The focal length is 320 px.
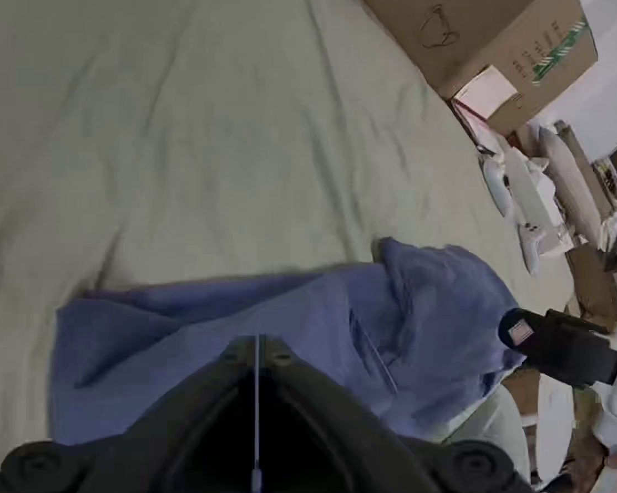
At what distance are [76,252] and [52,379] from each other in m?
0.08

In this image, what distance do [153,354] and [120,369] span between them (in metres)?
0.02

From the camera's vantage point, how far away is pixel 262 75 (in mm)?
330

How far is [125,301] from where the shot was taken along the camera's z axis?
169 mm

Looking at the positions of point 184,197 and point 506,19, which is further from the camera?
point 506,19

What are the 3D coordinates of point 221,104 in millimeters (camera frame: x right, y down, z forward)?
(-82, -138, 277)

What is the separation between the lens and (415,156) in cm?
44.6

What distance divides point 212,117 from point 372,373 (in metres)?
0.26

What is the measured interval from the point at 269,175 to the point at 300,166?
1.59 inches

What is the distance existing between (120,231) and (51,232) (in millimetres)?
47

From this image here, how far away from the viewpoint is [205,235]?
8.55 inches

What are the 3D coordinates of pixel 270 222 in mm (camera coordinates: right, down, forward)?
(-30, -19, 253)

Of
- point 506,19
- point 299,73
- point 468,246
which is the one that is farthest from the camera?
point 506,19

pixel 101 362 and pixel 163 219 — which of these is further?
pixel 163 219

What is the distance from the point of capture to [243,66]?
32.1 centimetres

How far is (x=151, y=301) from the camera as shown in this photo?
177 millimetres

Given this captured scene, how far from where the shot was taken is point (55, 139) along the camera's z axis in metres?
0.17

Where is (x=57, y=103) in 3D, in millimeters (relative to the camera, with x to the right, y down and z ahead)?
(-201, -113, 181)

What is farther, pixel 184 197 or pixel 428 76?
pixel 428 76

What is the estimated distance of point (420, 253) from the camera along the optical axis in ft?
1.00

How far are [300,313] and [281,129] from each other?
0.19 meters

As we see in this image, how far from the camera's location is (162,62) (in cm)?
25.8

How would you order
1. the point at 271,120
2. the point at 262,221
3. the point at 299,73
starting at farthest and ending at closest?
the point at 299,73 > the point at 271,120 > the point at 262,221
